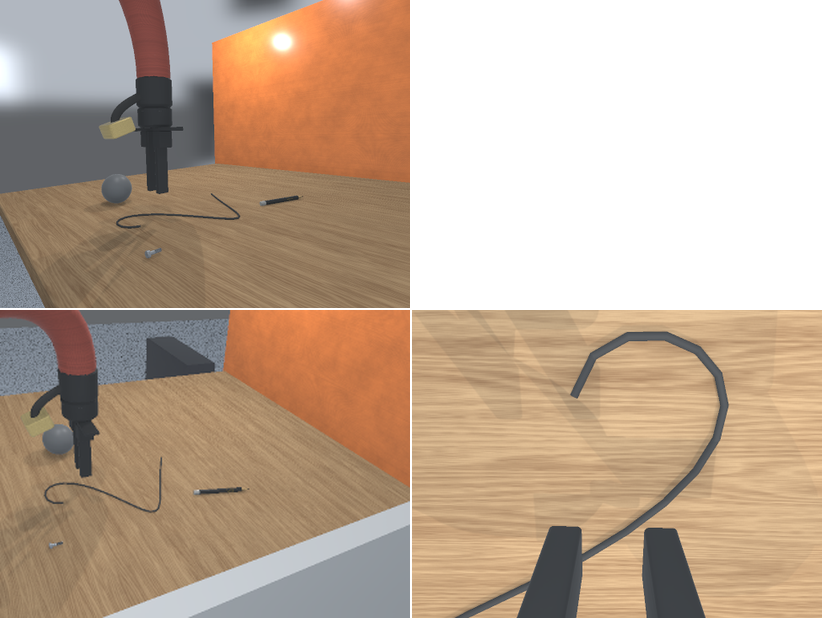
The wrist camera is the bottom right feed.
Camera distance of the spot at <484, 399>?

153 mm

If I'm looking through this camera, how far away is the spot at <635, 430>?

158 mm

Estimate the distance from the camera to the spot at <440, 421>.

156 mm

